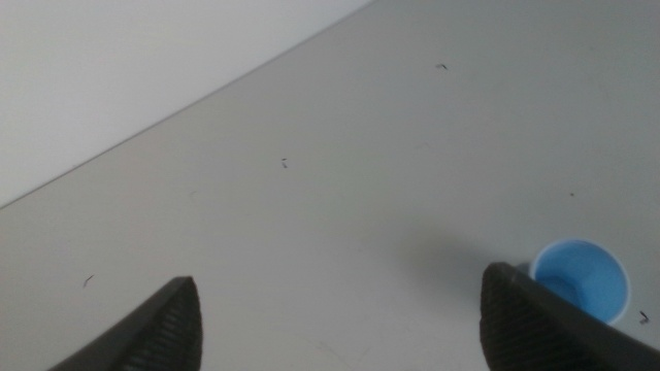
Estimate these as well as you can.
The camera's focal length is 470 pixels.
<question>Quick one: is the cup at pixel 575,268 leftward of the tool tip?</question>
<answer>no</answer>
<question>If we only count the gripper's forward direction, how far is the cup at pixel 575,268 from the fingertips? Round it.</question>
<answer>0.25 m</answer>
